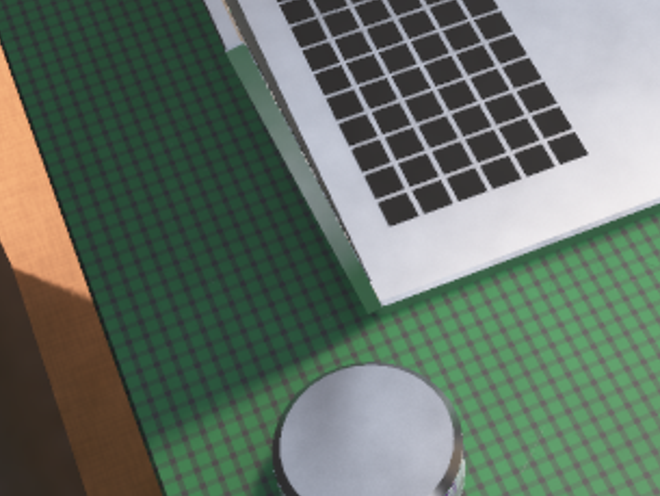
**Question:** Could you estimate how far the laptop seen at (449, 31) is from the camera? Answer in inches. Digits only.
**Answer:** 34.0

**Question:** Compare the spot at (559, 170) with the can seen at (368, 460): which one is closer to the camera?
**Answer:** can seen at (368, 460)

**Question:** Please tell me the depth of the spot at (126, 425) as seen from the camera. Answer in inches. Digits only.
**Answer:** 60.7

